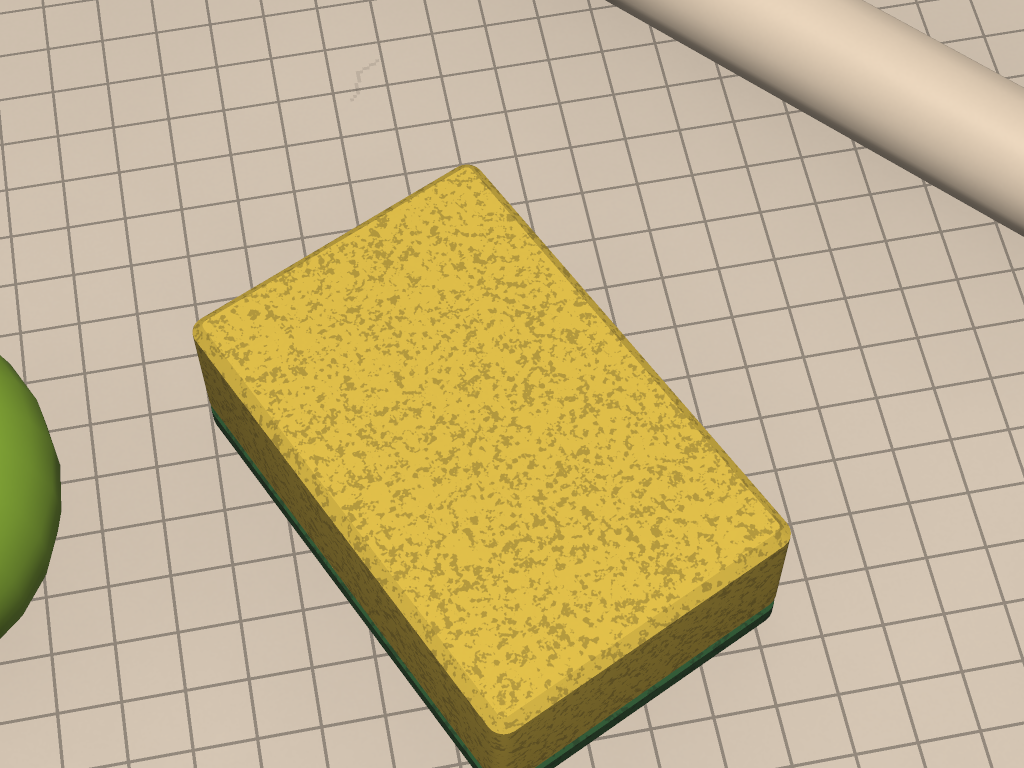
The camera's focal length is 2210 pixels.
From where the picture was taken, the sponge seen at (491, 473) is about 36.9 cm away.
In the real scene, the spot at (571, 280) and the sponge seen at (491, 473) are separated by 4.1 cm, point to point.
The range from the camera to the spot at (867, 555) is 39.9 cm.
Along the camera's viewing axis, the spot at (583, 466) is 37.0 cm out.
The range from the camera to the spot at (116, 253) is 43.1 cm.
